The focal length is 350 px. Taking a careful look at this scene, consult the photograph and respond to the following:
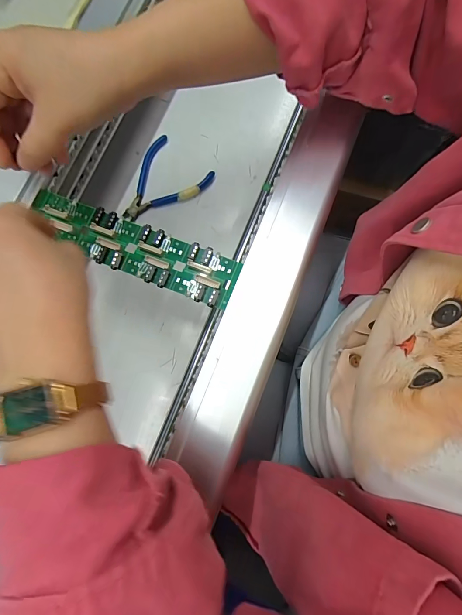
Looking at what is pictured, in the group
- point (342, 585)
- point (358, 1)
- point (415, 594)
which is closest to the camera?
point (415, 594)

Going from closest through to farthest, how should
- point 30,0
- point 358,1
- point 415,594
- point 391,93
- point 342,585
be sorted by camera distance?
point 415,594
point 342,585
point 358,1
point 391,93
point 30,0

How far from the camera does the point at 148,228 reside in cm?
28.6

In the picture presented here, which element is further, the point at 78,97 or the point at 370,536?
the point at 78,97

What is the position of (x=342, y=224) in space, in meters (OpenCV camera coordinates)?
(0.296, -0.220, 0.927)

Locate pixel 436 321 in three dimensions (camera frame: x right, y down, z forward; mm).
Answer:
(124, 8, 210)

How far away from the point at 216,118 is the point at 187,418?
0.34 metres

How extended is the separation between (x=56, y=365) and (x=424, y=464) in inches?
7.36

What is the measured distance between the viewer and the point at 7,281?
156 mm

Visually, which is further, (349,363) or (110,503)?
(349,363)

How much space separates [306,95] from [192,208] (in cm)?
19.6

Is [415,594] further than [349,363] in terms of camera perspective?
No

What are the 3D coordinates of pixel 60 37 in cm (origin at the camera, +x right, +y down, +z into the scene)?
(-9.7, -15.3, 19.8)

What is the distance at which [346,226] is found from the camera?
0.93 meters

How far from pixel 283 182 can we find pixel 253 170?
13.2 centimetres

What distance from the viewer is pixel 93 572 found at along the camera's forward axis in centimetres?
12.7

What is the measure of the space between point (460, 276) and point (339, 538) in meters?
0.16

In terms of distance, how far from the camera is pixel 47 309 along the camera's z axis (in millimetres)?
157

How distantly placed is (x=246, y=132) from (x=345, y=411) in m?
0.34

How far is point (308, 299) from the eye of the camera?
0.43 metres

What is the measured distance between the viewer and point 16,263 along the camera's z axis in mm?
163

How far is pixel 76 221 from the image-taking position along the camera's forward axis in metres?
0.29

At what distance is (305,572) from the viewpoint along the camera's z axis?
0.679ft
